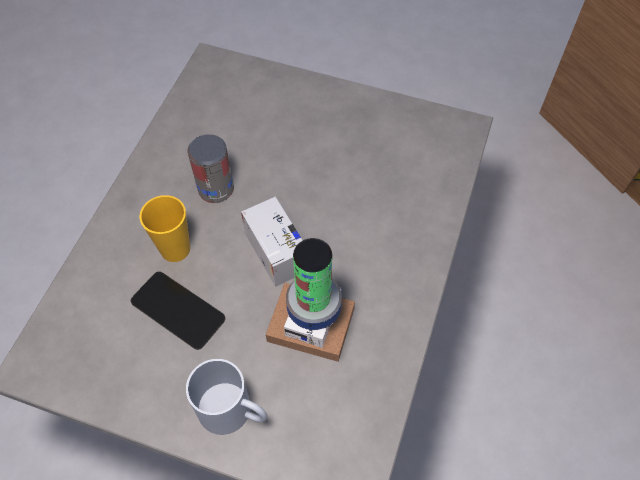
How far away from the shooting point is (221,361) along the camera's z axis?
98.5 centimetres

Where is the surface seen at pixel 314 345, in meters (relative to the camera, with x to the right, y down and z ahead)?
(-0.009, 0.165, 1.073)

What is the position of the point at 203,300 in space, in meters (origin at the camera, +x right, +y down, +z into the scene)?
(-0.193, 0.100, 1.138)

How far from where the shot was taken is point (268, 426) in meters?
1.038

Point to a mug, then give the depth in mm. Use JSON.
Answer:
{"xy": [219, 395], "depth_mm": 1058}

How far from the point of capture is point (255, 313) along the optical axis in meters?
1.134

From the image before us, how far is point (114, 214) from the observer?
123.4 centimetres

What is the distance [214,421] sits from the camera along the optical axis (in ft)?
3.185

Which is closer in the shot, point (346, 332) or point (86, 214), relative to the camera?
point (346, 332)

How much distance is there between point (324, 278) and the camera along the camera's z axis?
93.7 centimetres

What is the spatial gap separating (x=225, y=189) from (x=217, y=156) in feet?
0.289

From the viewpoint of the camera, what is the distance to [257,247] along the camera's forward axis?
115.3cm

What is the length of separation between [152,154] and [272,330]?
1.468 ft

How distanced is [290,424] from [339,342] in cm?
14.5

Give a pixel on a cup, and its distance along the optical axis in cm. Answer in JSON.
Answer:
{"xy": [164, 220], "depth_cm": 116.4}

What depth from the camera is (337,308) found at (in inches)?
40.50

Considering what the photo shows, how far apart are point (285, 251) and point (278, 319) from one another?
0.110 meters

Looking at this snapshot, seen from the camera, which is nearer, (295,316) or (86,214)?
(295,316)

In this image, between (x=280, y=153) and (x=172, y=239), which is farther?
(x=280, y=153)
